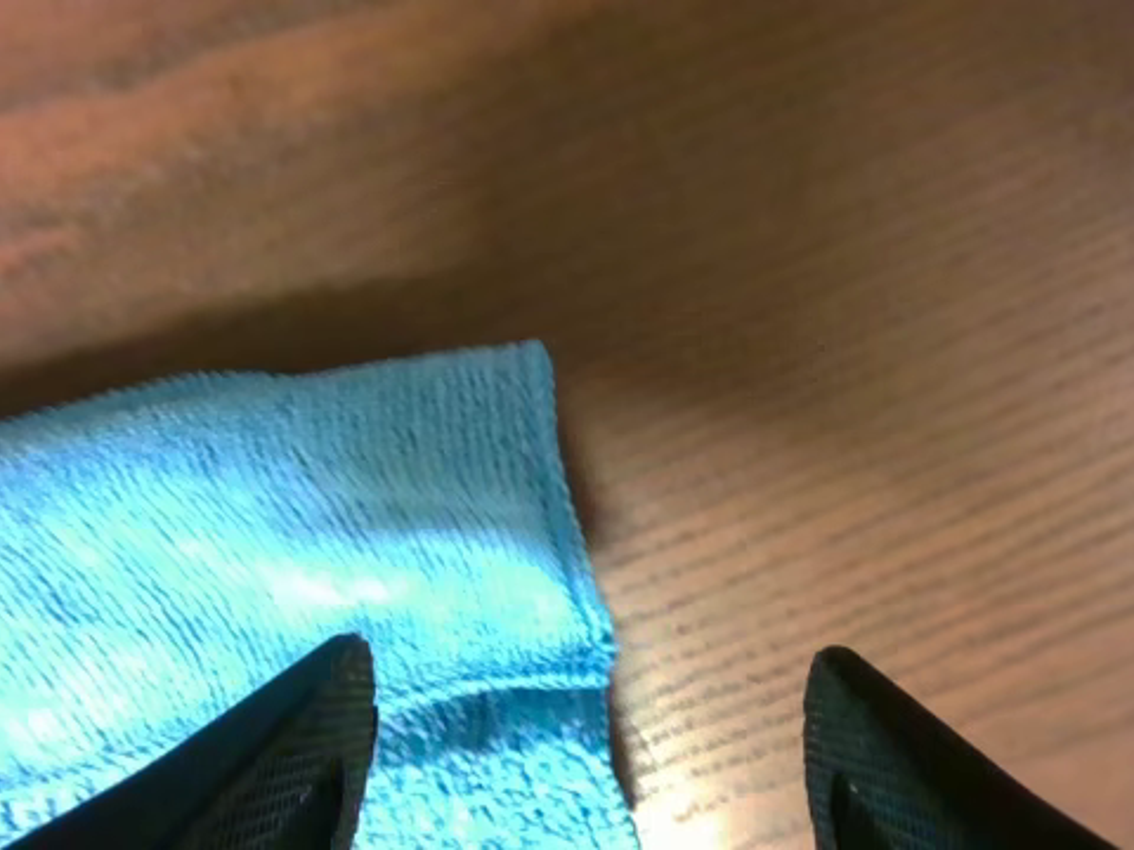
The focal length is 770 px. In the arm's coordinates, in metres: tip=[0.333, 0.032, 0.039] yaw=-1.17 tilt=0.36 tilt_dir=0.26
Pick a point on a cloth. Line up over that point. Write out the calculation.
Cloth: at (109, 551)
Spot straight below the gripper: (578, 617)
Gap right in the picture ≈ -0.074 m
Gap up in the picture ≈ 0.013 m
Picture right, in the arm's axes = (cos(yaw), sin(yaw)) = (cos(-1.17), sin(-1.17)) = (0.390, -0.921)
Picture up, in the arm's axes = (-sin(yaw), cos(yaw)) = (0.921, 0.390)
Move = gap right × picture right + gap up × picture up = -0.074 × (0.390, -0.921) + 0.013 × (0.921, 0.390) = (-0.017, 0.073) m
Target = tip + move = (0.333, 0.032) + (-0.017, 0.073) = (0.316, 0.105) m
Length of the move = √((-0.017)² + 0.073²) = 0.075 m
Lined up to begin with (within 0.02 m)? 0.075 ≥ 0.02, so no
